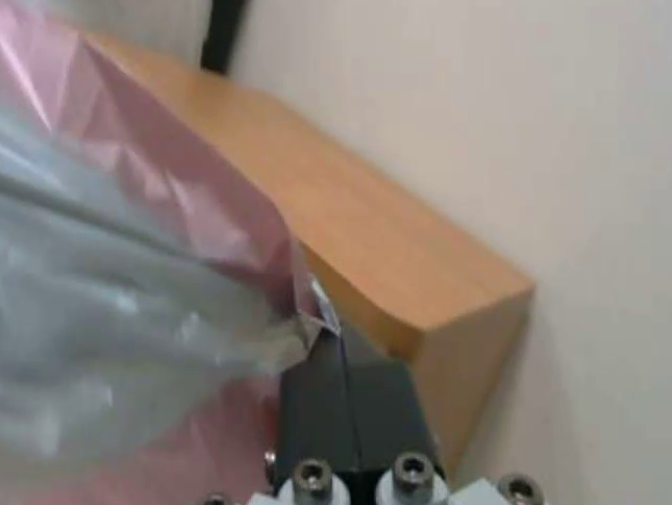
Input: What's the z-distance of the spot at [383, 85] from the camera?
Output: The spot at [383, 85] sits 62.7 cm from the camera.
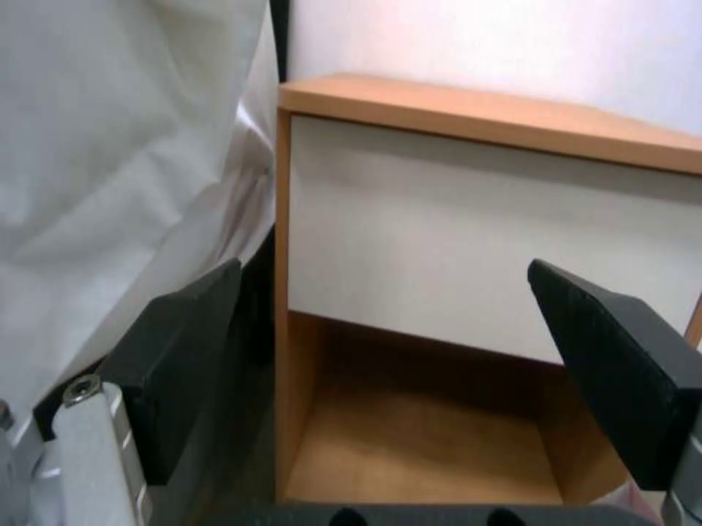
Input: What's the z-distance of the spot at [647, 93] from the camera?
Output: The spot at [647, 93] sits 53.8 cm from the camera.
